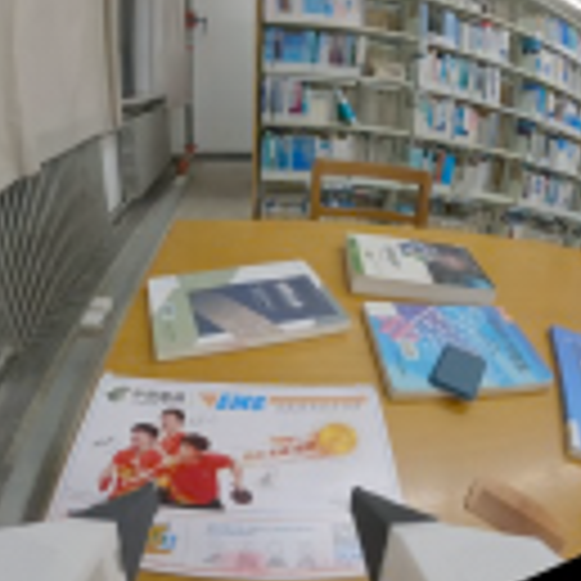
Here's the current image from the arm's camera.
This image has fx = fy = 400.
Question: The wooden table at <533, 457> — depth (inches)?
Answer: 13.9 inches.

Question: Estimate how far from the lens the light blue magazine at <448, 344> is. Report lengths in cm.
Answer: 49.1 centimeters.

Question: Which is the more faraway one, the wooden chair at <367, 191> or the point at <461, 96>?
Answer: The wooden chair at <367, 191>.

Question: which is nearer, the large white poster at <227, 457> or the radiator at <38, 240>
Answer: The large white poster.

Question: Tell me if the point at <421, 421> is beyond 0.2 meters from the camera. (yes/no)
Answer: Yes.

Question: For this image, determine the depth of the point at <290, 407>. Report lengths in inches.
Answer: 16.1 inches.

